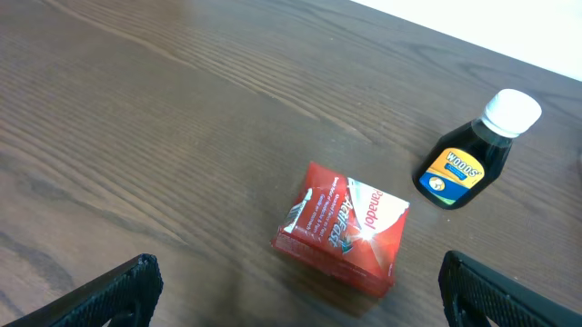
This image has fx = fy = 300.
Tell me the distance between the camera and the red box at column 345, row 228. (in centimetres) Answer in a sentence. -> It's about 20.5 cm away.
Any idea how far the surface at column 35, row 136 is from the red box at column 345, row 228, in centimetres? Tell me briefly. -> About 27.2 cm.
Looking at this photo, what's the depth of the surface at column 270, row 180, in centimetres? Answer in a sentence. -> It's 26.2 cm away.
Between the surface at column 296, row 92 and the surface at column 409, row 191, which is nearer the lens? Answer in a sentence. -> The surface at column 409, row 191 is nearer the lens.
The surface at column 505, row 134 vs the surface at column 35, row 136: is the first one farther from the camera? Yes or no? -> no
How far does the surface at column 291, row 180 lie from the point of view of this shot, in centimetres? Tell me briefly. -> About 26.6 cm.
